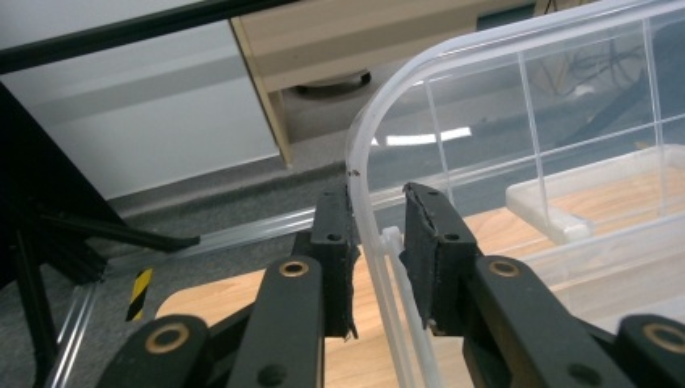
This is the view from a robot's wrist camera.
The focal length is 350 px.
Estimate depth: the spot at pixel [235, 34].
About 107.3 centimetres from the camera.
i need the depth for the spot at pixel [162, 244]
The depth is 117.5 centimetres.
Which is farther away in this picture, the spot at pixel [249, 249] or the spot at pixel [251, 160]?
My answer is the spot at pixel [251, 160].
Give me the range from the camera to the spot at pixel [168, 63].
The camera is 108.7 centimetres from the spot at pixel [168, 63].
